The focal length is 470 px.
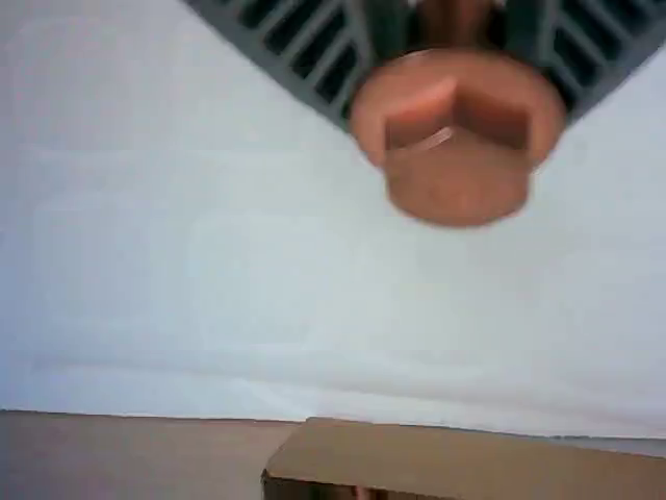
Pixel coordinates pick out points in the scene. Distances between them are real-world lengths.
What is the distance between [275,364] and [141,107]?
19.2cm

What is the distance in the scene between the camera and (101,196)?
0.307 m

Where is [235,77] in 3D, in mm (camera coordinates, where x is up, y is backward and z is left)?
(108, -308, 56)

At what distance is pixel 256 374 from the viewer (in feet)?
1.013

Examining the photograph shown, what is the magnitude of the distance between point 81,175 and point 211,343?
13.6 cm

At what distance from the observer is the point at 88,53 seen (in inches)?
12.26

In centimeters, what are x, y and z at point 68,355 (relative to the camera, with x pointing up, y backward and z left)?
(-6.6, -28.2, 15.1)

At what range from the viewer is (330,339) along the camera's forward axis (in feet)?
1.052

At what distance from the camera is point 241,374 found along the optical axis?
30.7 centimetres

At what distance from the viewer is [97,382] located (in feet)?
0.931

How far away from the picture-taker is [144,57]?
30.8 centimetres

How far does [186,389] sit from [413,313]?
15.5 centimetres

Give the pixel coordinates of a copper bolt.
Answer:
(457, 136)

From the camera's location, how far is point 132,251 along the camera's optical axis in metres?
0.305

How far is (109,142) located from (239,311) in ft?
0.461
